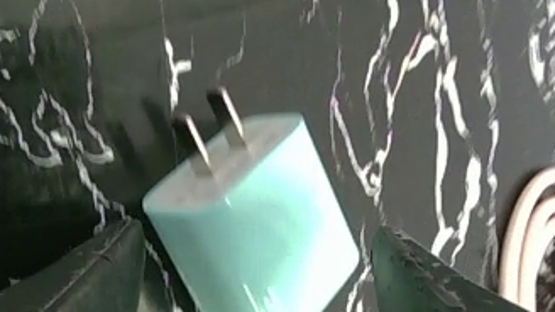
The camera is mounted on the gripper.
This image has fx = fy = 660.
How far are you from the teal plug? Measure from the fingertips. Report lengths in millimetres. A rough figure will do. Roughly 6 mm.
